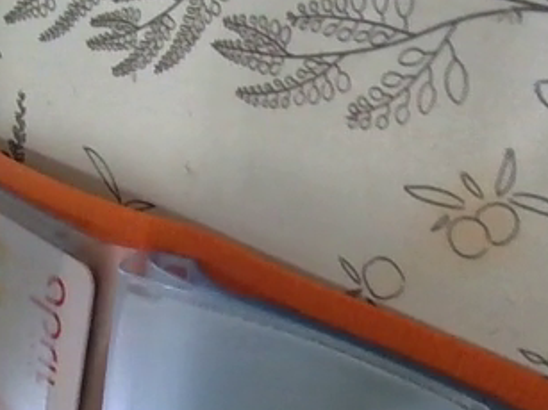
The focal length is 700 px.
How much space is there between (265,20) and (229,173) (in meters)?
0.022

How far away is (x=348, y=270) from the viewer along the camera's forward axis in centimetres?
9.2

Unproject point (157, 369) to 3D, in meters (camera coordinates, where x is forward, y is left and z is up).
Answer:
(0.101, 0.017, -0.024)

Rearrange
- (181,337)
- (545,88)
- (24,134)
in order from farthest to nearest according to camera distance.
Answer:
(24,134)
(181,337)
(545,88)

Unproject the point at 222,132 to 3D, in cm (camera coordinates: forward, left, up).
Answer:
(10.4, 0.7, 1.0)

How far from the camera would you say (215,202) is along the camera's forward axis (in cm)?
10.5

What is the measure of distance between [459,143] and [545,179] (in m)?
0.011

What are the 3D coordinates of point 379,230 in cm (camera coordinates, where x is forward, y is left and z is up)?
(8.9, -1.4, -0.3)

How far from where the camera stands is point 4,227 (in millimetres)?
120

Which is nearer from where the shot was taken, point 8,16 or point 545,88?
point 545,88

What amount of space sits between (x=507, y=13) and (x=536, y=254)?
0.027 meters

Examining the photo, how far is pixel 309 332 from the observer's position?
89 millimetres

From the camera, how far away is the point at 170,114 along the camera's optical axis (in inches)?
4.30

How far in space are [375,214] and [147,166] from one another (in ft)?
0.135

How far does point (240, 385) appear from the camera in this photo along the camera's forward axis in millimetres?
94

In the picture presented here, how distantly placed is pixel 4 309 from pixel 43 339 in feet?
0.038

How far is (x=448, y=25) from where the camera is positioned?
82 mm

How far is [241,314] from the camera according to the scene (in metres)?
0.093

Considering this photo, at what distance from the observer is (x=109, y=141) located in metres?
0.118

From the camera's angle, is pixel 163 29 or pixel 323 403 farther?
pixel 163 29

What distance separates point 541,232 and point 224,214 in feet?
0.152

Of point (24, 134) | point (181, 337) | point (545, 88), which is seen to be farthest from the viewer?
point (24, 134)

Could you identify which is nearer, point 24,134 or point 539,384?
point 539,384
